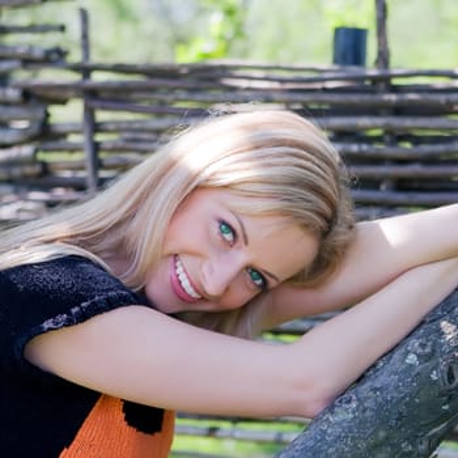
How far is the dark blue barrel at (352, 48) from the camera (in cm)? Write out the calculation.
Edges: (349, 27), (349, 65)
True size ≈ 15.3 cm
Size in pixels = 65 - 27 = 38 px
Focal length ≈ 1050 px
Depth = focal length × true size / size in pixels = 1050 × 15.3 / 38 = 422.8 cm
